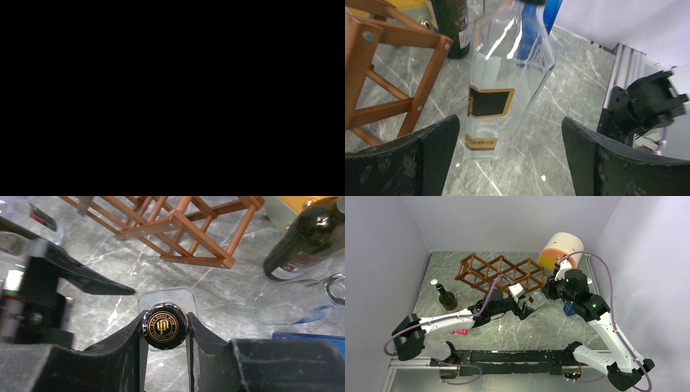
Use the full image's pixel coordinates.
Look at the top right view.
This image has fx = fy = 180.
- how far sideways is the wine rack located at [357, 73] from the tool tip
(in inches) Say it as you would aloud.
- six inches to the left
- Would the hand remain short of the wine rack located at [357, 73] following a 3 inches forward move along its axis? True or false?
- false
